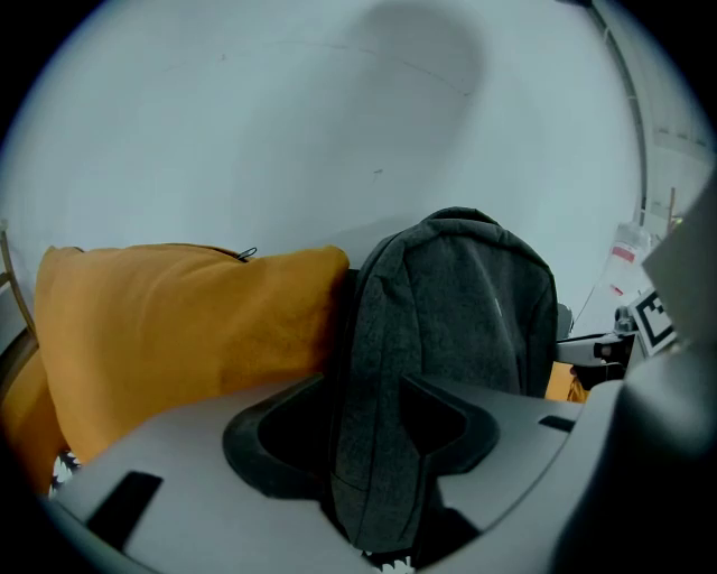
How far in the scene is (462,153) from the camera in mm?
210

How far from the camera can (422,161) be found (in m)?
0.209

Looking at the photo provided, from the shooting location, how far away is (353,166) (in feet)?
0.664

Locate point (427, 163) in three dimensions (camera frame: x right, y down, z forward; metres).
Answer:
(0.101, -0.188, 0.210)

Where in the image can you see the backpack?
[459,314]

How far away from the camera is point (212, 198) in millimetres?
185

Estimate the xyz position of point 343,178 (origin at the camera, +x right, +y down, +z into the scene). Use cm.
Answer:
(-2.3, -14.9, 20.6)

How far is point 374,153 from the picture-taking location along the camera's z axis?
0.200 metres

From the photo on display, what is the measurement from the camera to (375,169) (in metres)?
0.207

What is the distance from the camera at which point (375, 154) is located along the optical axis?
20.1 cm

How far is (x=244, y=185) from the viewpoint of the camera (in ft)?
0.622
